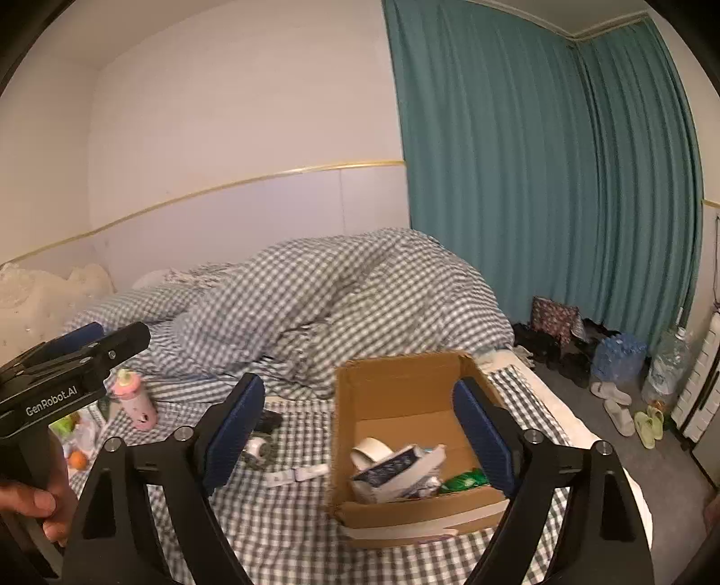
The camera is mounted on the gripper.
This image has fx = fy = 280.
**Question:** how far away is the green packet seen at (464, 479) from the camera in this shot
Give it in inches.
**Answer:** 12 in.

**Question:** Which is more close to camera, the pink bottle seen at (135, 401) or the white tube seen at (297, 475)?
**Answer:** The white tube.

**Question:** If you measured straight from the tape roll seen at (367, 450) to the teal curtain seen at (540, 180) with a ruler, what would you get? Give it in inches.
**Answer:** 71 in.

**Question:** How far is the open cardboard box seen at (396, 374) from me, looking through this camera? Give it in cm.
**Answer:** 47 cm.

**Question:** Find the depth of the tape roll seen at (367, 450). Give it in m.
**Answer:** 0.36 m.

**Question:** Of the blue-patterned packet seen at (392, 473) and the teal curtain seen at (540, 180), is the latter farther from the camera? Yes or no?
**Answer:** Yes.

